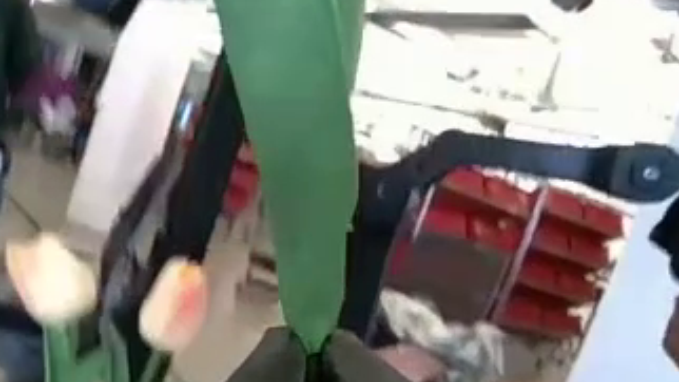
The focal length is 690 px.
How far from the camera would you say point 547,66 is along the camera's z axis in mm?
4241

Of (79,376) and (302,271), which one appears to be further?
(79,376)

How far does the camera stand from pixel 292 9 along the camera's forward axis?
95mm

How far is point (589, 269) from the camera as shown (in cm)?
459.7

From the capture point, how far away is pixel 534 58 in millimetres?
4262

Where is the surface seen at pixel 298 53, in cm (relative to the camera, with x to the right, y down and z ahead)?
(-0.6, -1.9, 9.6)

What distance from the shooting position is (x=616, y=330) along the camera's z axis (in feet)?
11.39

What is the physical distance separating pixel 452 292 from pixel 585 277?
119.5cm

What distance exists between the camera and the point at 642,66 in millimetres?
4065

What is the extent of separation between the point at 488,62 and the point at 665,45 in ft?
3.05

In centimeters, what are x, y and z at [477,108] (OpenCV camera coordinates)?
(81.9, -49.0, 436.2)

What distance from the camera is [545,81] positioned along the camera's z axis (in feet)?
13.88

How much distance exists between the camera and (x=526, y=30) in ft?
14.10

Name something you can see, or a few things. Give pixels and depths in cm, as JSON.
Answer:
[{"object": "long leaf", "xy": [296, 136], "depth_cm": 9.7}]

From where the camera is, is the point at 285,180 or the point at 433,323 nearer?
the point at 285,180

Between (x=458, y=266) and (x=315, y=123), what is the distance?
12.742 ft

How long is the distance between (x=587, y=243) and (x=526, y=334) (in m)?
0.69

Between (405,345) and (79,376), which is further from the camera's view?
(405,345)
